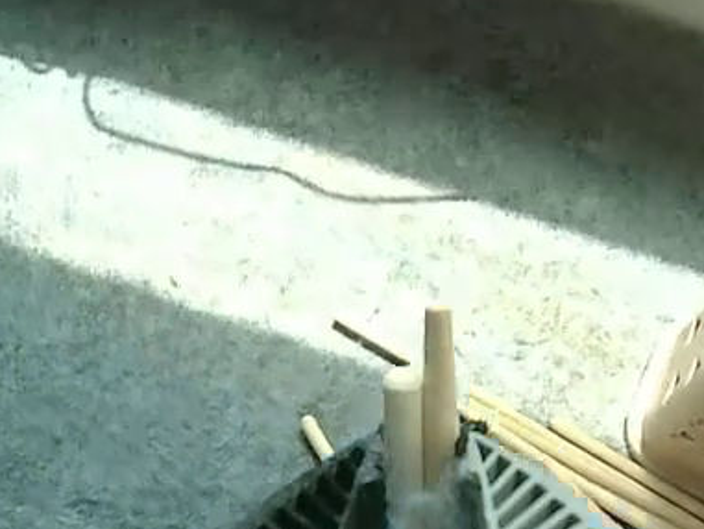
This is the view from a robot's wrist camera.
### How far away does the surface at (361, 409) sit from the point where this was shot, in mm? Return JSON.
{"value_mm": 315}

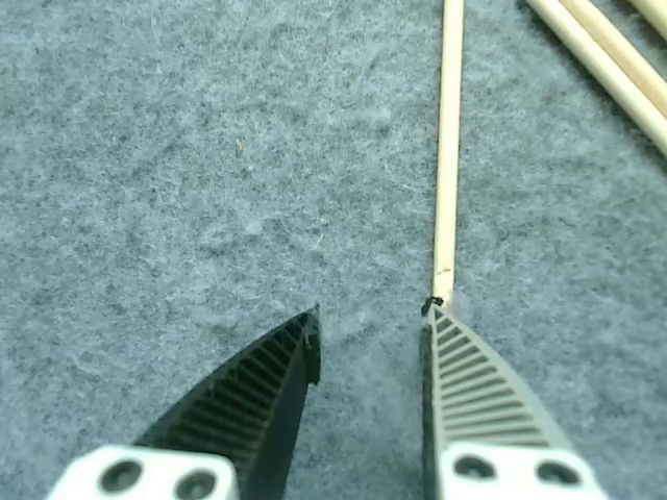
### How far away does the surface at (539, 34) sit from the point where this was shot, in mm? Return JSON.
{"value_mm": 135}

